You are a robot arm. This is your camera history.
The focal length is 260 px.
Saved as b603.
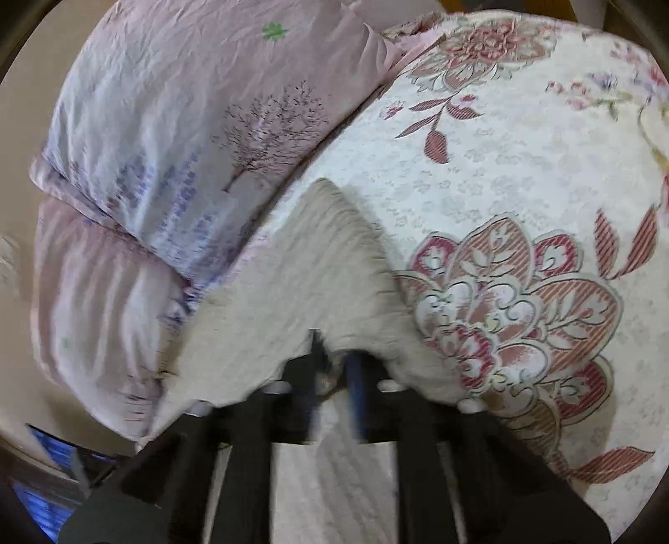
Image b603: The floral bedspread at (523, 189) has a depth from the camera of 9.9 cm.
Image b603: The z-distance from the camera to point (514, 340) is 8.2 cm.
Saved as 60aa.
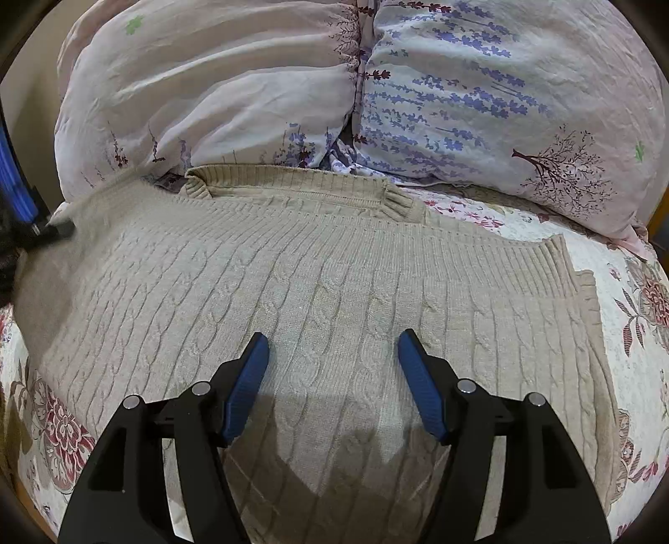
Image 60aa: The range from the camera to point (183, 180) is 23.3 cm.
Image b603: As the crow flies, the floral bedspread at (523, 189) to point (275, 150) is 22.9 cm.
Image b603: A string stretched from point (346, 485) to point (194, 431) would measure 8.7 cm.
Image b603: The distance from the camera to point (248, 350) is 19.9 cm.
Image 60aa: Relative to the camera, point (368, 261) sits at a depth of 14.8 cm.
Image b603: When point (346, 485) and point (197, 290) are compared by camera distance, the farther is point (197, 290).
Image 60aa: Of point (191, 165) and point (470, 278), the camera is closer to point (470, 278).
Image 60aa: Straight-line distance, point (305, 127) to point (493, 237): 17.6 cm.
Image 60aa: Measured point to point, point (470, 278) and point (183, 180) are 28.3 cm apart.
